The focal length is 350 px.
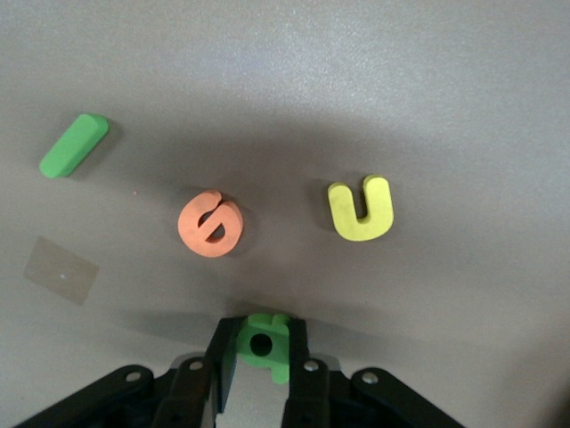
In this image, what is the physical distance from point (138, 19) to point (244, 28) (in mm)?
39

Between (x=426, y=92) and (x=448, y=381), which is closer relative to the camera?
(x=426, y=92)

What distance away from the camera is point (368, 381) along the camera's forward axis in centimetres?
10.7

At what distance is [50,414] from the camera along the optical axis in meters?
0.09

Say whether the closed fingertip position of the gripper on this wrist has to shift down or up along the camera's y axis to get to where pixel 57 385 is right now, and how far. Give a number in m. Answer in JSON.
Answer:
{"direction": "down", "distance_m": 0.026}

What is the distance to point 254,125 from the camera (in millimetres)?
135

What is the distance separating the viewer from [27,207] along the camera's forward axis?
0.484 feet

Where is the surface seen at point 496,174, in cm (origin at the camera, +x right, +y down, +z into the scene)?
(8.4, -1.6, 13.6)

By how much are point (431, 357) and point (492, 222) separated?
0.224ft

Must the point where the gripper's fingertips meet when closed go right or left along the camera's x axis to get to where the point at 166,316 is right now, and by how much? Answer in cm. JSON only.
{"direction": "left", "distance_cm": 4.5}

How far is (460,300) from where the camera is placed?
15.2cm

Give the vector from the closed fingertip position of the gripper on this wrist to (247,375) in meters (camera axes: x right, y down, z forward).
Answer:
(-0.009, 0.018, 0.003)

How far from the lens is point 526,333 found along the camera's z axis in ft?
0.51

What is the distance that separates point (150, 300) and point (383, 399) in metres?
0.11

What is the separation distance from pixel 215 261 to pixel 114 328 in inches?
2.44

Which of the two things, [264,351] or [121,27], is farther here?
[264,351]

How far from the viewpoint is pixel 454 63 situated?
12.6 cm

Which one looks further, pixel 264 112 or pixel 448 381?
pixel 448 381

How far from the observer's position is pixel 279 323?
15.1 centimetres

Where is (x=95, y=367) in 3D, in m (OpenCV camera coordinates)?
(-0.095, 0.075, 0.169)

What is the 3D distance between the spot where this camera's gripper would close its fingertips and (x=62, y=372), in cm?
10.3

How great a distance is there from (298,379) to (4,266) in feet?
0.47

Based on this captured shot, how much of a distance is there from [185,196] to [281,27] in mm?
75

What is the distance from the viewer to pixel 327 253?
0.486 ft

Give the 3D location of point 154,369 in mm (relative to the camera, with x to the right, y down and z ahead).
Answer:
(-65, 76, 168)
